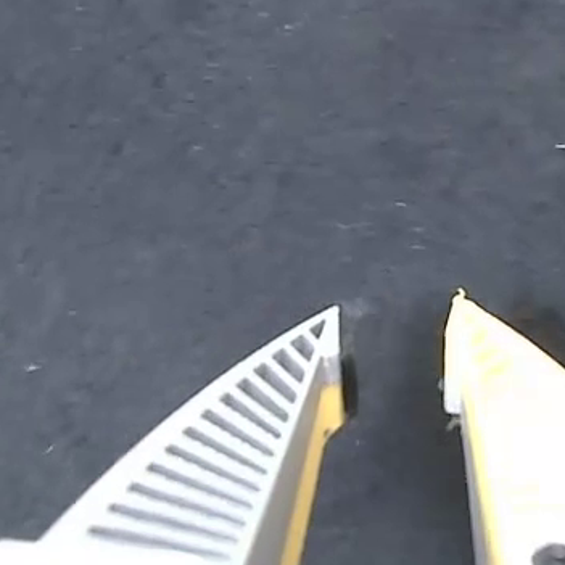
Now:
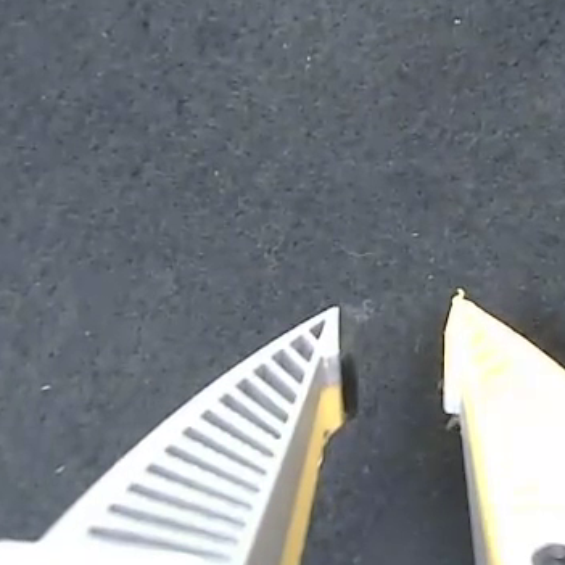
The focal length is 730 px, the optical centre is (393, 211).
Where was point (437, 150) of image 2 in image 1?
[420, 118]
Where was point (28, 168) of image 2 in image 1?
[5, 147]
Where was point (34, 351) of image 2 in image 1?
[20, 333]
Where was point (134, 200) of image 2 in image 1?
[114, 177]
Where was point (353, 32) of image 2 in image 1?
out of view
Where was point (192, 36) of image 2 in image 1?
[167, 7]
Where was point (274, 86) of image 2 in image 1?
[253, 56]
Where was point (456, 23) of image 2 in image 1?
out of view
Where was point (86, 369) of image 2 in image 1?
[72, 349]
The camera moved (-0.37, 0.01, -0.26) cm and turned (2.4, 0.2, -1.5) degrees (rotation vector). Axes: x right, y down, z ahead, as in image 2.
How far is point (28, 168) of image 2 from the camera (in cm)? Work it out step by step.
Same point in image 1: (5, 147)
Lens distortion: small
Corrected for the turn = (5, 147) rotated by (-2.4, -0.2, 1.5) degrees = (4, 167)
Disparity in x = 4 − 28 = -24 px
Pixels from centre = 4 − 393 = -389 px
Depth = (focal length × move right − pixels from centre × move ahead) ÷ disparity = (730 × (-0.37) − (-389) × (-0.26)) ÷ (-24) = (-270.1 − 101.14) ÷ (-24) = -371.24 ÷ (-24) = 15.5 cm
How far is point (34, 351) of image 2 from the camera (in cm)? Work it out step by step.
Same point in image 1: (20, 333)
Lens distortion: small
Corrected for the turn = (20, 333) rotated by (-2.4, -0.2, 1.5) degrees = (10, 355)
Disparity in x = 10 − 34 = -24 px
Pixels from centre = 10 − 393 = -383 px
Depth = (focal length × move right − pixels from centre × move ahead) ÷ disparity = (730 × (-0.37) − (-383) × (-0.26)) ÷ (-24) = (-270.1 − 99.58) ÷ (-24) = -369.68 ÷ (-24) = 15.4 cm
